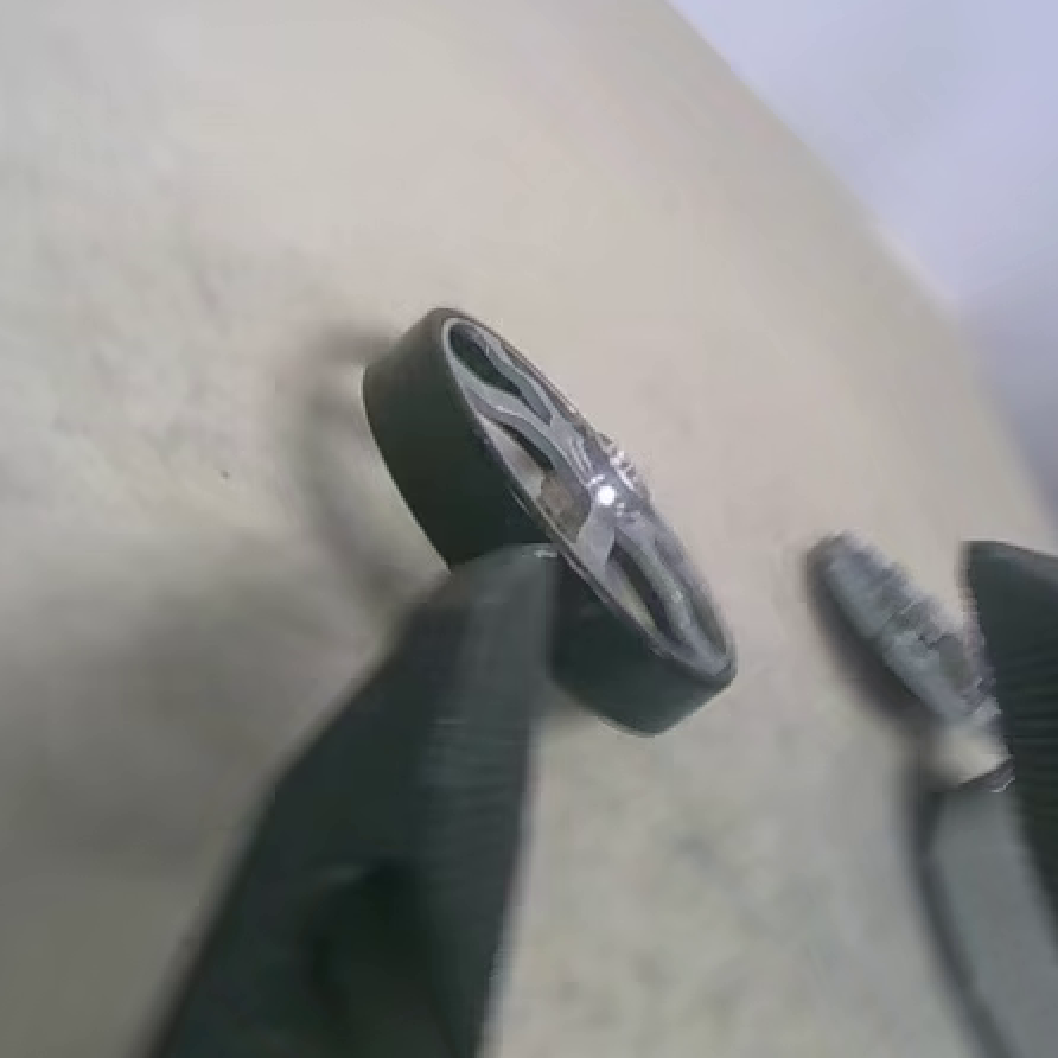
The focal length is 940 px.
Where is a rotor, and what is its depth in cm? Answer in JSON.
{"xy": [537, 511], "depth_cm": 14.2}
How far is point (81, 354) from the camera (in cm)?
11.5
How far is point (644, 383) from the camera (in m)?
0.24
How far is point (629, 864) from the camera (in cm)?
13.9
